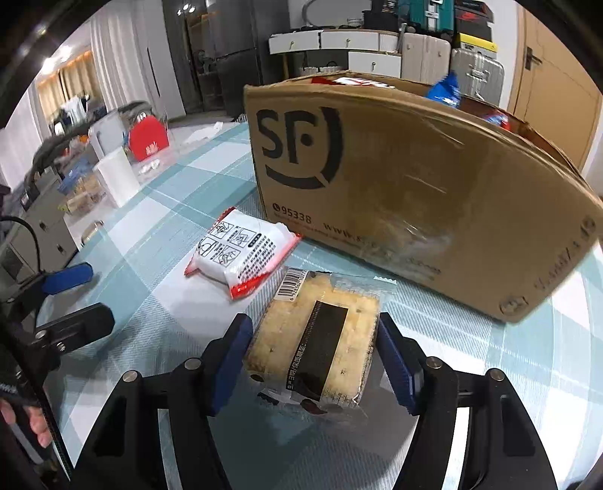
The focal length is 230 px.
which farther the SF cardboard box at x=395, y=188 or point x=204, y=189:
point x=204, y=189
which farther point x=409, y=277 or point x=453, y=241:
point x=409, y=277
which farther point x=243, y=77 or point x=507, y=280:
point x=243, y=77
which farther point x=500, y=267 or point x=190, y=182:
point x=190, y=182
